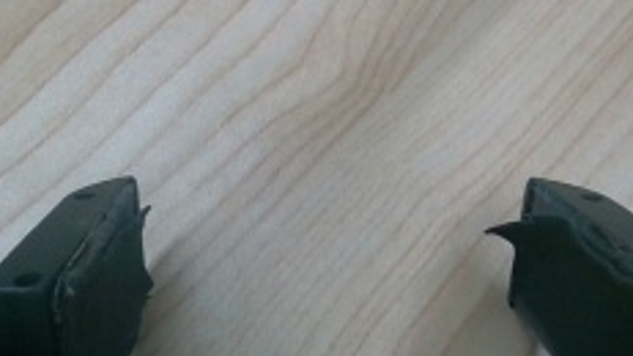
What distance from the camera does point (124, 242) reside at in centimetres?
8.2

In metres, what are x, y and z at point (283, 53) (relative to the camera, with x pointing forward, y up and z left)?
(0.128, 0.026, 0.007)

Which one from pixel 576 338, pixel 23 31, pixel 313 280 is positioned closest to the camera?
pixel 576 338

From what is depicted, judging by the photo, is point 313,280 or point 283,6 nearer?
point 313,280

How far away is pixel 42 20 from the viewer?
5.08 inches

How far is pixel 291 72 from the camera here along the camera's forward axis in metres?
0.126

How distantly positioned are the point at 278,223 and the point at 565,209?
5.0 cm

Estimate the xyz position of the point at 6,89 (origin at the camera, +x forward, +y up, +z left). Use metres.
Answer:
(0.121, 0.018, 0.064)

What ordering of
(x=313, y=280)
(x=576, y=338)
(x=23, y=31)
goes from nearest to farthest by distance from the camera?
(x=576, y=338) → (x=313, y=280) → (x=23, y=31)

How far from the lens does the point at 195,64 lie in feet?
0.412

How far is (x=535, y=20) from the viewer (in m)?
0.135

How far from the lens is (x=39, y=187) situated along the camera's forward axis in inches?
4.38

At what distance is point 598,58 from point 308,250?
0.076m

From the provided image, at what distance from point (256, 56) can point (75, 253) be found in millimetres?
69

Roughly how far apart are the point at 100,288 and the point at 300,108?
61mm

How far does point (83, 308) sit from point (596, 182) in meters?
0.097

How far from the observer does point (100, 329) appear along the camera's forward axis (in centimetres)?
7.3

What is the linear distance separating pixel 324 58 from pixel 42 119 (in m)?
0.059

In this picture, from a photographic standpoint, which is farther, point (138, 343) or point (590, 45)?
point (590, 45)

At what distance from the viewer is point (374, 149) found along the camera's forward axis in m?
0.119

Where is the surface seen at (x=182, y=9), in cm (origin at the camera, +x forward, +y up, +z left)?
(13.2, 3.7, 3.0)

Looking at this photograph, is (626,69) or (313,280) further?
(626,69)

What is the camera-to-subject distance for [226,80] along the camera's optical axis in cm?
12.4
